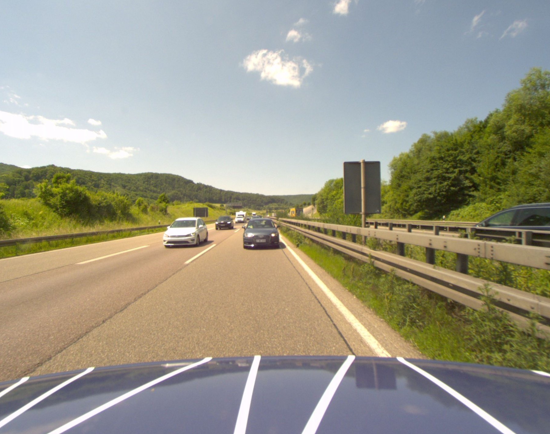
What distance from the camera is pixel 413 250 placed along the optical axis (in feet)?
15.1

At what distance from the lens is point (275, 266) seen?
895cm

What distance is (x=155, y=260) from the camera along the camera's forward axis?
10730 mm

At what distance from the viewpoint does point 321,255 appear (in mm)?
9839

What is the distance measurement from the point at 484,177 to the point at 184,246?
35.9 meters

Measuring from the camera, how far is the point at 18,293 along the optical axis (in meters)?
6.17

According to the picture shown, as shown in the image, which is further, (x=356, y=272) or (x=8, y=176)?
(x=8, y=176)

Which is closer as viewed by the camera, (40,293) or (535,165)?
(40,293)

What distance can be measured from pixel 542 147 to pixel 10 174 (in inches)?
1576

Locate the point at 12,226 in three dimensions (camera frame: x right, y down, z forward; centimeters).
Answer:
(-1711, 62, 1703)

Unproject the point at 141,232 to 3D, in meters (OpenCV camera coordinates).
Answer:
(-13.27, 1.53, 26.60)

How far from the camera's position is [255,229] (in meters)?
14.5

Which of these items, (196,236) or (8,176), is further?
(8,176)

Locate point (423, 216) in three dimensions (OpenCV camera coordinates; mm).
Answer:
(21148, -77, 41512)

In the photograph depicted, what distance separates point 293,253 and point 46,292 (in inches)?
329

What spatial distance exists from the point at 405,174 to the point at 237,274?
53548 millimetres

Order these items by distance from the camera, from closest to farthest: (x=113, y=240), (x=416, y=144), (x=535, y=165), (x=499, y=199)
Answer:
(x=113, y=240) → (x=535, y=165) → (x=499, y=199) → (x=416, y=144)

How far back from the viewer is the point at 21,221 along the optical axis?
65.5 ft

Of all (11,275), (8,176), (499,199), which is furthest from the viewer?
(499,199)

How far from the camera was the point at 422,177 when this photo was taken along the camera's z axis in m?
39.1

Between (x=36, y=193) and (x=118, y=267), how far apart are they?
889 inches

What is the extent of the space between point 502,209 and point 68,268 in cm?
3711

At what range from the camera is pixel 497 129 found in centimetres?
3622
